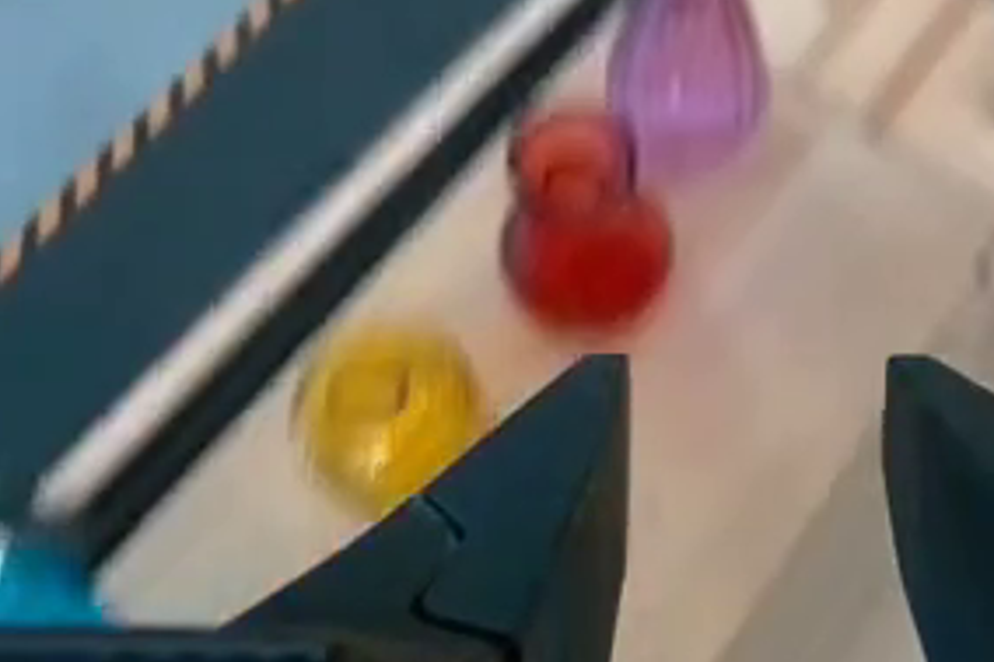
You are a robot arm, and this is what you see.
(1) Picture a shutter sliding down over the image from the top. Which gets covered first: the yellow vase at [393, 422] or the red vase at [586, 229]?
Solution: the red vase
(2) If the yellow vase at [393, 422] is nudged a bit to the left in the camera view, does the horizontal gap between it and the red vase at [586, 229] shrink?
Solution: no
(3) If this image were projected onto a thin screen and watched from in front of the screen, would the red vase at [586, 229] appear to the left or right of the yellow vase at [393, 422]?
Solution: right
